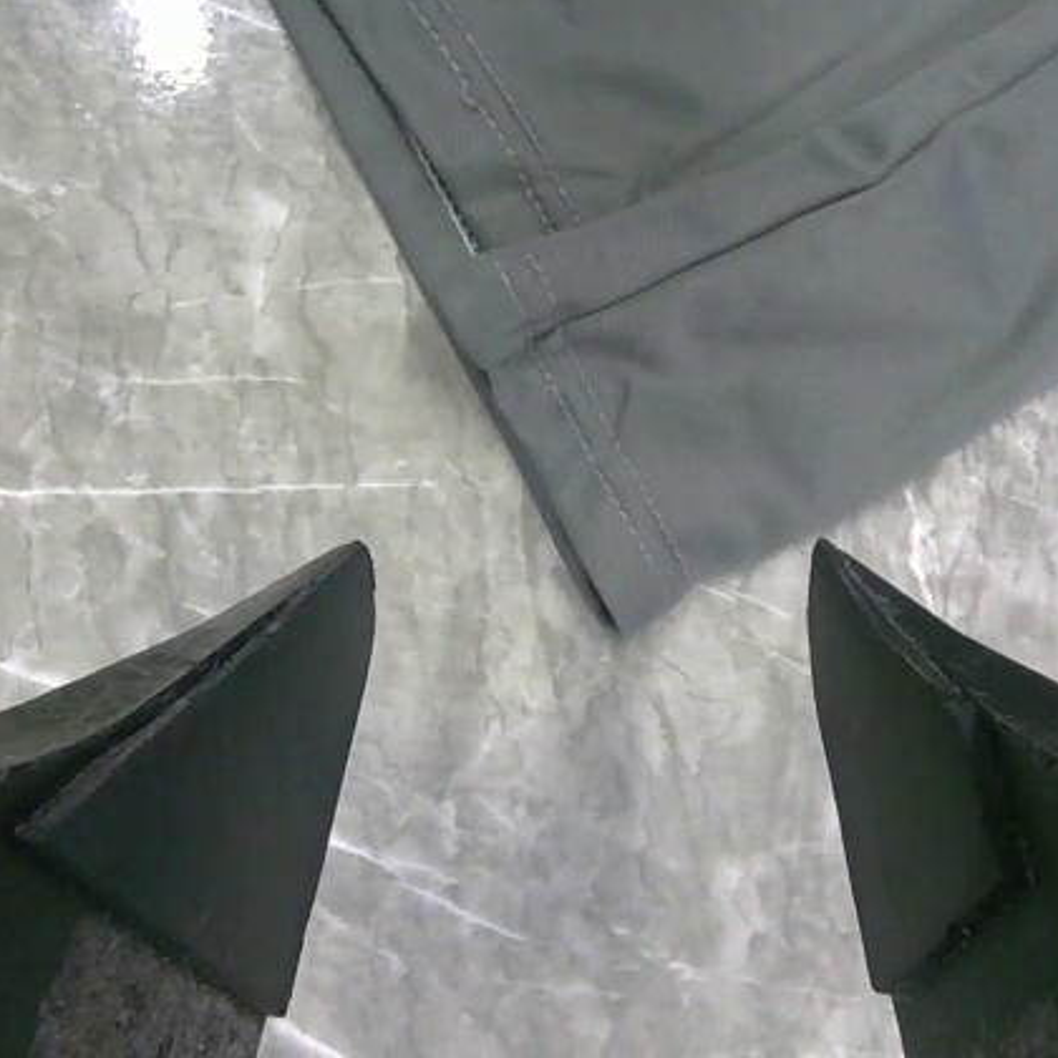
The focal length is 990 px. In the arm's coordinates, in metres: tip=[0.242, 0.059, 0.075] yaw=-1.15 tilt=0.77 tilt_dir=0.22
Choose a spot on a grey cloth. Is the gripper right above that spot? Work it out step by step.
Grey cloth: at (777, 162)
Going straight down, the gripper lands at: (539, 494)
Error right in the image ≈ 0.053 m
Error up in the image ≈ 0.072 m
Image right, in the arm's axes = (cos(yaw), sin(yaw)) = (cos(-1.15), sin(-1.15)) = (0.408, -0.913)
Image up, in the arm's axes = (-sin(yaw), cos(yaw)) = (0.913, 0.408)
Move = error right × image right + error up × image up = 0.053 × (0.408, -0.913) + 0.072 × (0.913, 0.408) = (0.087, -0.019) m
Target = tip + move = (0.242, 0.059) + (0.087, -0.019) = (0.329, 0.040) m
Length of the move = √(0.087² + (-0.019)²) = 0.089 m
Lined up (within 0.02 m)? 0.089 ≥ 0.02, so no
